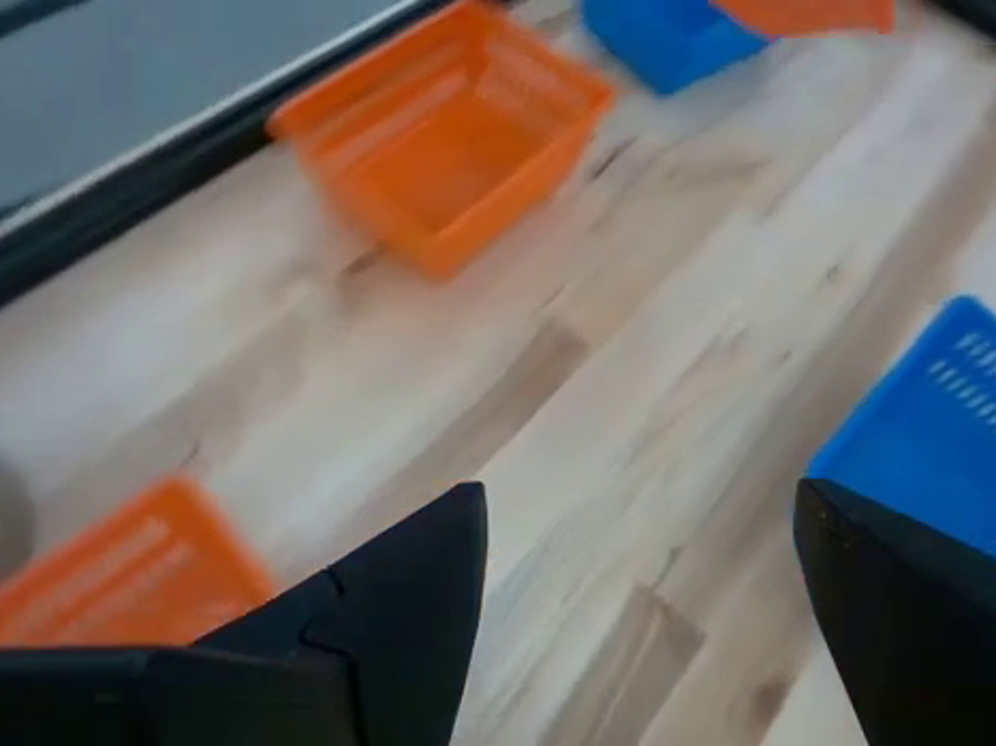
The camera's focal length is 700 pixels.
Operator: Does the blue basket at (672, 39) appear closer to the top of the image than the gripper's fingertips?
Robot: yes
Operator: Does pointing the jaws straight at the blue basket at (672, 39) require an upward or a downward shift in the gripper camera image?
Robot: up
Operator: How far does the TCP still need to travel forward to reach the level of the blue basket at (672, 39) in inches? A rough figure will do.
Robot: approximately 15 inches
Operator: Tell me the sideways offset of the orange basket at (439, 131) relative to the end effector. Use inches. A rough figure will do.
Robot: 4 inches to the left
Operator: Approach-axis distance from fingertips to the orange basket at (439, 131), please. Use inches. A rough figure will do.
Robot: approximately 14 inches
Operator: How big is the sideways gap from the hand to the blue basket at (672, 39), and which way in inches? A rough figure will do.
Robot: 2 inches to the right
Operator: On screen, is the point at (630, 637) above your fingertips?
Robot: no
